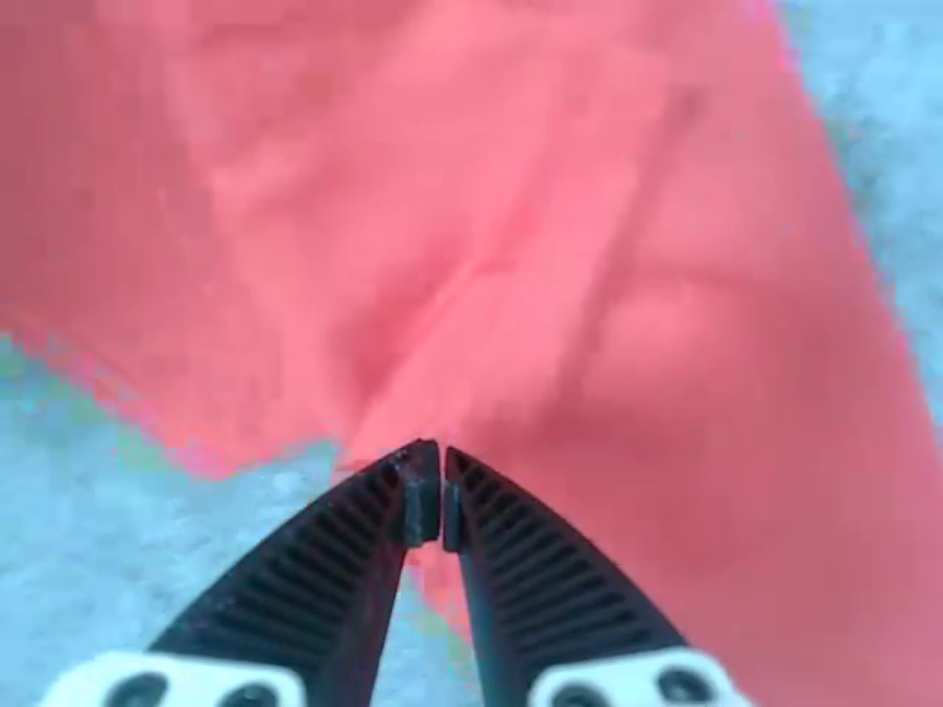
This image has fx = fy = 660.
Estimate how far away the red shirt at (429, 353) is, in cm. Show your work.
Actual span ≈ 22.4 cm
Edges: (37, 353), (906, 353)
Span in the image = 906 − 37 = 869 px
Distance from the camera = focal length × actual span / span in the image = 660 × 22.4 / 869 = 17.0 cm
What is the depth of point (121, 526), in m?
0.19
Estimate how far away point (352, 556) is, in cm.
9.8
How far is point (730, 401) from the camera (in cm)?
17.3
